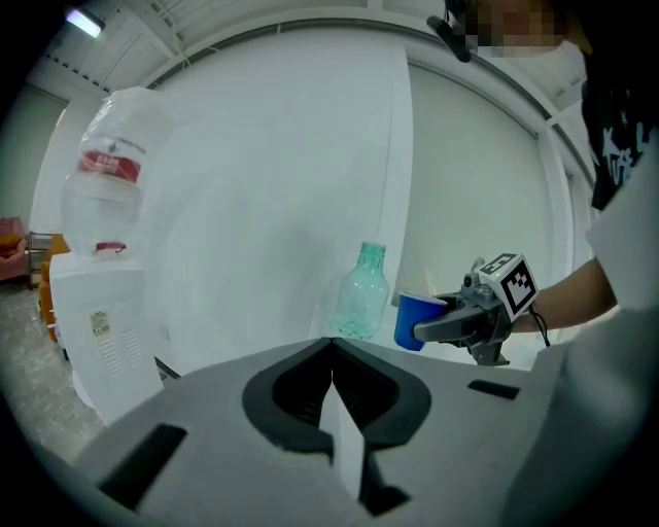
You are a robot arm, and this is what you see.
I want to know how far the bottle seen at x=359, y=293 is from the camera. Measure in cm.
35.9 centimetres

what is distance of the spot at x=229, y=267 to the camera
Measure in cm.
54.0 centimetres

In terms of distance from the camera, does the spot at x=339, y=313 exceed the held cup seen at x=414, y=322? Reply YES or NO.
YES

